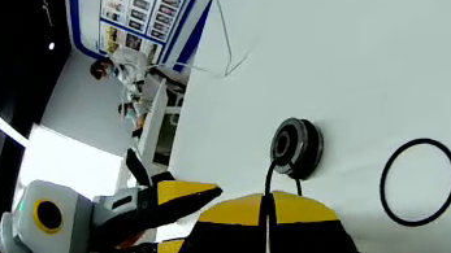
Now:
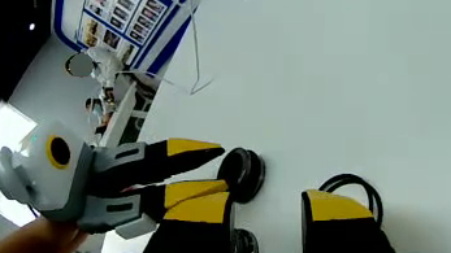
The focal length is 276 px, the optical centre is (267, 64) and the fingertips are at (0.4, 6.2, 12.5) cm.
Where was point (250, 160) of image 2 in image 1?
[305, 129]
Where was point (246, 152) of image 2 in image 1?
[299, 122]
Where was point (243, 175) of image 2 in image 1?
[300, 149]
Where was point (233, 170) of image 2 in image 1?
[287, 145]
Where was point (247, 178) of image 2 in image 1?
[305, 151]
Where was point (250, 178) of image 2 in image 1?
[308, 150]
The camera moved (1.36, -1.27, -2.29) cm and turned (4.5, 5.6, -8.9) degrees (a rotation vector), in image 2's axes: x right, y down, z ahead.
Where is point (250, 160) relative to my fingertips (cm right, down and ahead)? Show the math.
In image 1: (305, 129)
Lens distortion: too large to triangulate
Depth ~ 19.7 cm
Right of the camera ~ -1.3 cm
Down from the camera ~ 7.2 cm
From the fingertips = (right, down, depth) - fingertips = (-1.3, 7.2, 19.7) - (0.4, 6.2, 12.5) = (-1.7, 1.0, 7.2) cm
Between the fingers? no
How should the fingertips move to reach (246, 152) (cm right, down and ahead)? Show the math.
In image 1: (299, 122)
Lens distortion: too large to triangulate
Depth ~ 20.3 cm
Right of the camera ~ -1.6 cm
Down from the camera ~ 6.8 cm
From the fingertips = (right, down, depth) - fingertips = (-1.6, 6.8, 20.3) - (0.4, 6.2, 12.5) = (-2.0, 0.6, 7.8) cm
Between the fingers? no
